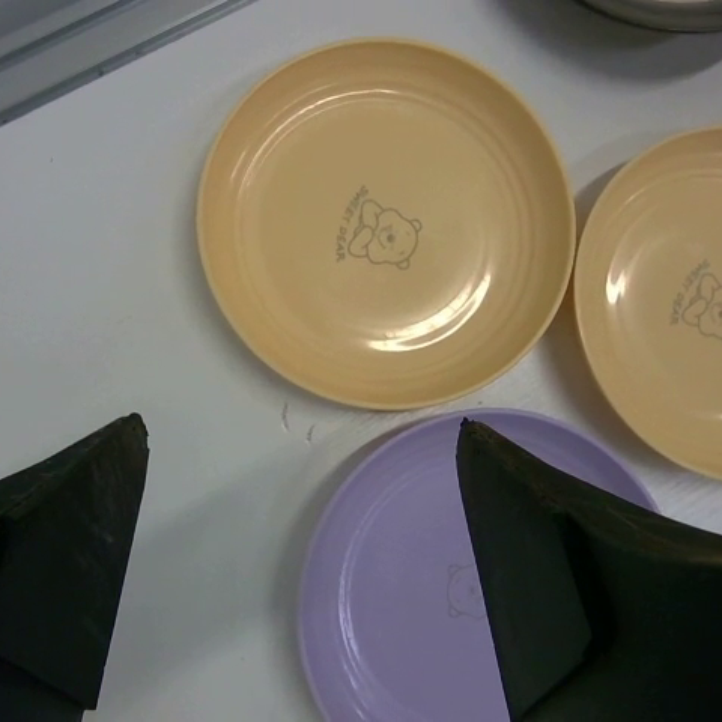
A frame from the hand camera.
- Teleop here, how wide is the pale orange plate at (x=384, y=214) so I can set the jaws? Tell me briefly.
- Somewhere near 0.198 meters.
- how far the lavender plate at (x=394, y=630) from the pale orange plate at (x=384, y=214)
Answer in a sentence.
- I get 0.224 meters.
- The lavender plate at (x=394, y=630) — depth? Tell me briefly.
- Approximately 0.309 meters.
